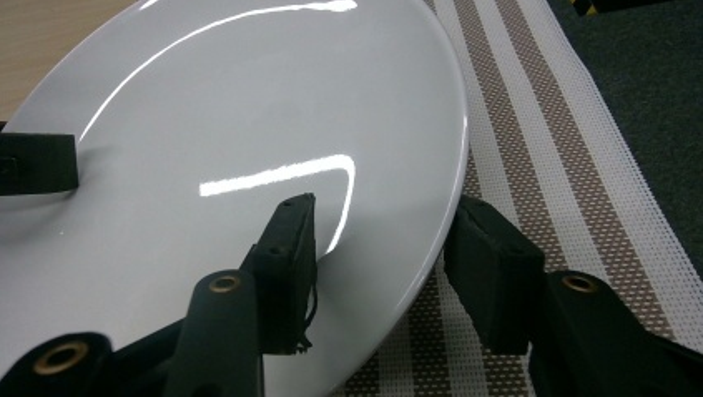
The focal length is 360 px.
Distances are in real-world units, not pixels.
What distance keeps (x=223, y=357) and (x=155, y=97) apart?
0.156 m

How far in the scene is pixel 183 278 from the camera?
0.109 metres

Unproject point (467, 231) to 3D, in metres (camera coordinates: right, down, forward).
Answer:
(0.025, 0.007, 0.079)

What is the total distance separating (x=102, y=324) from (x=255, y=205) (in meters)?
0.057

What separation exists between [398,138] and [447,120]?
0.016 m

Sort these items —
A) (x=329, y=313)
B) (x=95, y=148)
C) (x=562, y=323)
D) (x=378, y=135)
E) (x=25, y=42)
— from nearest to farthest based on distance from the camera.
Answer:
(x=562, y=323)
(x=329, y=313)
(x=378, y=135)
(x=95, y=148)
(x=25, y=42)

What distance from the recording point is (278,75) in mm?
157

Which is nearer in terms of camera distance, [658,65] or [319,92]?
[319,92]

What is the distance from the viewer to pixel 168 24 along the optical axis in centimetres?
17.9

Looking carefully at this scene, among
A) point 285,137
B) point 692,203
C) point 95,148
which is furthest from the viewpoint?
point 692,203

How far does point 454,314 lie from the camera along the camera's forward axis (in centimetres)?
12.5

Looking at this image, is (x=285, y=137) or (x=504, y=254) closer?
(x=504, y=254)

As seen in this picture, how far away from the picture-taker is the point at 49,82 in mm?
169

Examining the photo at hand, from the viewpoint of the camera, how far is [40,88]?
16.8cm

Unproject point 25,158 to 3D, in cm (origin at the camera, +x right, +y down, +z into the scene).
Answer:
(-12.4, -1.5, 13.6)

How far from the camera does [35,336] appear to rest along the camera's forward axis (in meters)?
0.109

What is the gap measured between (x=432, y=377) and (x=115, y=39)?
207 mm

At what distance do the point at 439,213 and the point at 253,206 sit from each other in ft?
0.213

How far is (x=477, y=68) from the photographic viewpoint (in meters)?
0.185

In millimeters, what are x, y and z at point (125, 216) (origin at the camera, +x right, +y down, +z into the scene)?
(-85, 7, 135)

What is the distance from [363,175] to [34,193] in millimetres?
133

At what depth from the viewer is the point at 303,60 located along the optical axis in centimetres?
15.4
